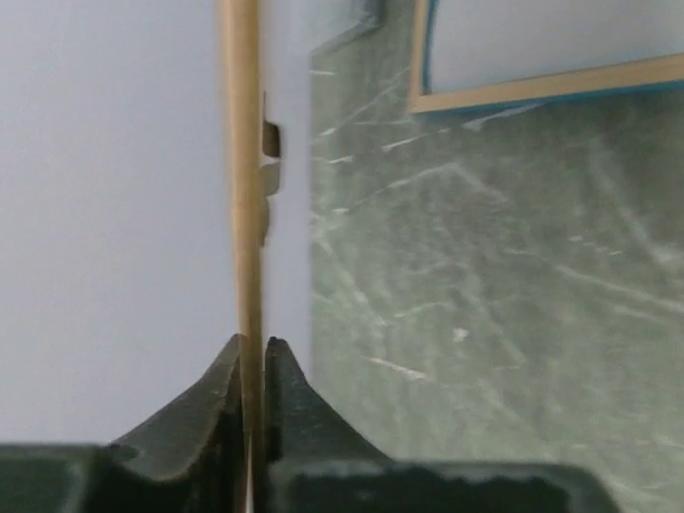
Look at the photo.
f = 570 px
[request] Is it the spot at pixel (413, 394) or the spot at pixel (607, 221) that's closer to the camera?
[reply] The spot at pixel (607, 221).
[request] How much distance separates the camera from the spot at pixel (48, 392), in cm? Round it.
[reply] 57 cm.
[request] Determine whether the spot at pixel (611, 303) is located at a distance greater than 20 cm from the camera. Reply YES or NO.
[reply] YES.
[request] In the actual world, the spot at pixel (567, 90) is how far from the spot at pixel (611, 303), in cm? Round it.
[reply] 14 cm.
